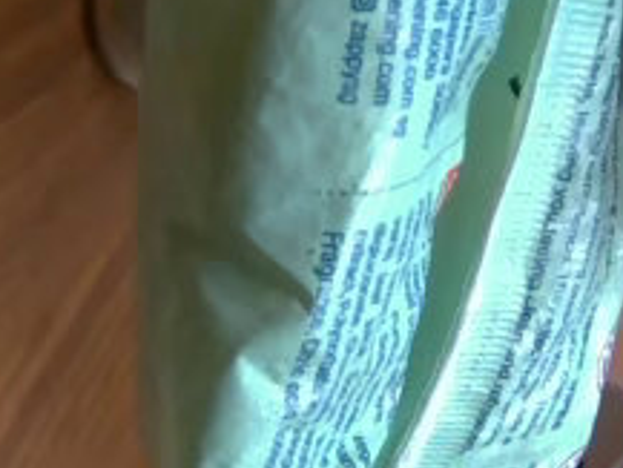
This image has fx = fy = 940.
The spot at pixel [308, 96] has a depth from the camera of 2.3 in.
The spot at pixel [239, 159] has a depth from the camera of 2.4 in.
The spot at pixel [96, 302] has a depth from the camera of 15.1 in.
The spot at pixel [300, 182] has a depth from the camera of 2.4 in.
The spot at pixel [322, 294] has a depth from the camera of 2.5 in.
The spot at pixel [331, 389] has a depth from the camera of 2.6 in.
